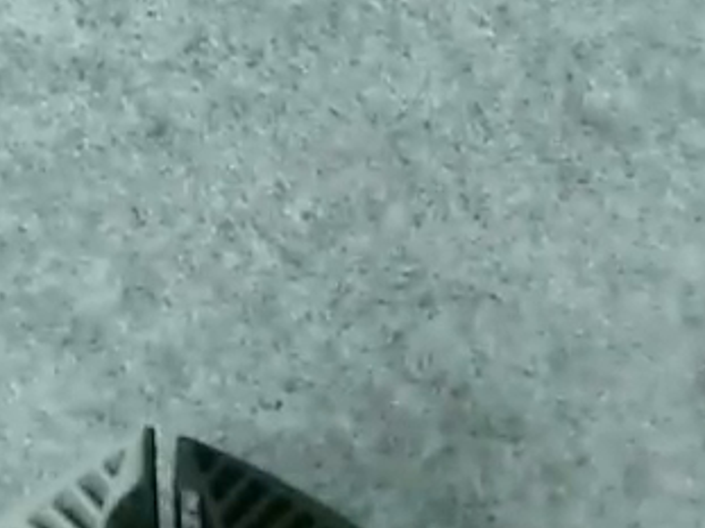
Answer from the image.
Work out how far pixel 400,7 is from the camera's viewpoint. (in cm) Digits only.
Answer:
19.6
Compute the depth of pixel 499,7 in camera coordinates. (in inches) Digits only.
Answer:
8.1
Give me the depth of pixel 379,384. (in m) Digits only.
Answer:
0.172
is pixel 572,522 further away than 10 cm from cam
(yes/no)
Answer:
yes
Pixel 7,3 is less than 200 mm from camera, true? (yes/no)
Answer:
yes
